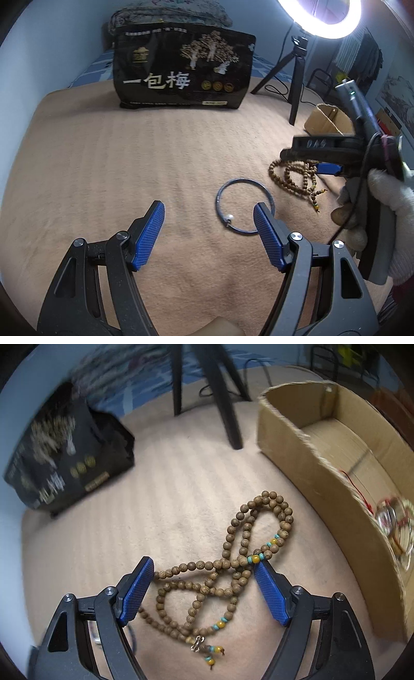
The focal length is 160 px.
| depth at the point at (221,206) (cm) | 16 |
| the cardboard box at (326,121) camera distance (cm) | 24 |
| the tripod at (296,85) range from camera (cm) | 28 |
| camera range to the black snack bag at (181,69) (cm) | 22 |
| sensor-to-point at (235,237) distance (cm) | 14 |
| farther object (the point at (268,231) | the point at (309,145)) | point at (309,145) |
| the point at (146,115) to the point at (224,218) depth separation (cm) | 8 |
